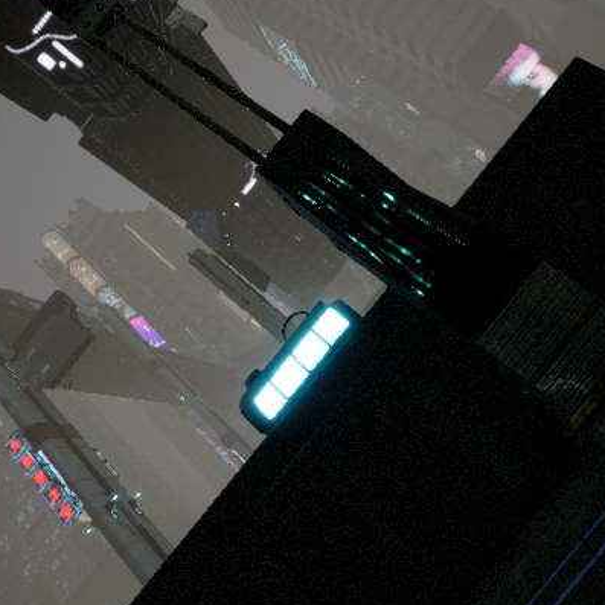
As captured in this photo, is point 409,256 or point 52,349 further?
point 52,349

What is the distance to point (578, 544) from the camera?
176 cm

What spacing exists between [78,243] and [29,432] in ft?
218

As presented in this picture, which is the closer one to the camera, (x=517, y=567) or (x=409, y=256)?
(x=517, y=567)

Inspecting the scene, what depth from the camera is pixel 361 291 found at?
62.9 meters

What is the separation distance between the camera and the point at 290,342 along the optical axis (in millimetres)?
4316

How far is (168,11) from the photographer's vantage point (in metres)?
18.9

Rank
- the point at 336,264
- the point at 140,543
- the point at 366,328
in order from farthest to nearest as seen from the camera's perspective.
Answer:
the point at 336,264 → the point at 140,543 → the point at 366,328

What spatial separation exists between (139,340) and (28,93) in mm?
28808

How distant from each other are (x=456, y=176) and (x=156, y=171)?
163ft

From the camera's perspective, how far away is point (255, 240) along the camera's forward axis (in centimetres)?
2761

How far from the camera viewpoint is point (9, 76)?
15.0m

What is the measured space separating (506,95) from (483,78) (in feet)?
63.4

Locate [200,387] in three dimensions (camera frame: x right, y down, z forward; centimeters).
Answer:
(-1094, 984, 5587)

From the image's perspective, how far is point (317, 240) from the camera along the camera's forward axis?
2970 centimetres

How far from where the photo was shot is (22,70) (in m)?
14.7

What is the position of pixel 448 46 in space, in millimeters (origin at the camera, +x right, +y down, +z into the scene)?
(18761, -31582, 62682)

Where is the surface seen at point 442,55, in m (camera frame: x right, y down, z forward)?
(18.00, -30.44, 62.67)

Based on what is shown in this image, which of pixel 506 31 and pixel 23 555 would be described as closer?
pixel 506 31

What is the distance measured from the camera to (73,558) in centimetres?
6656

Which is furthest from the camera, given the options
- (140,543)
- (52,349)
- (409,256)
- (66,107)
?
(52,349)

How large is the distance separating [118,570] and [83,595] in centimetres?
579

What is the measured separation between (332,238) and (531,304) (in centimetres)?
153
